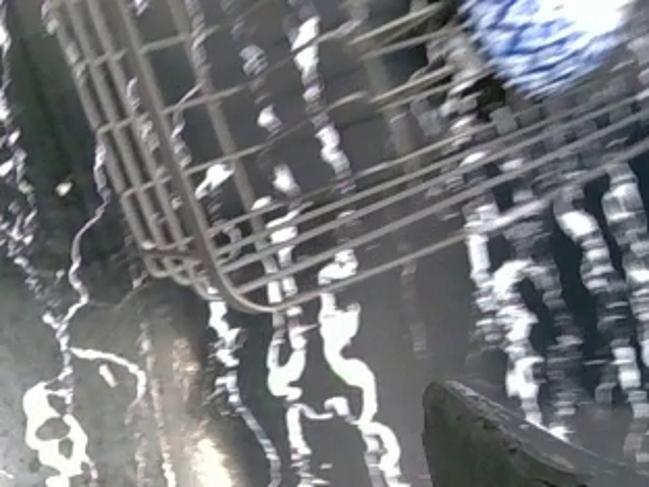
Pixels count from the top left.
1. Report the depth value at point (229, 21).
43.5 cm.
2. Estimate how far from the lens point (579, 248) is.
58.5 cm.
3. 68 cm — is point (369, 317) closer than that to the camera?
Yes.
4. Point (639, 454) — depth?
59.6 cm.
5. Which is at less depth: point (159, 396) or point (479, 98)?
Point (159, 396).
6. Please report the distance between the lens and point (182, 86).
41.2 cm.
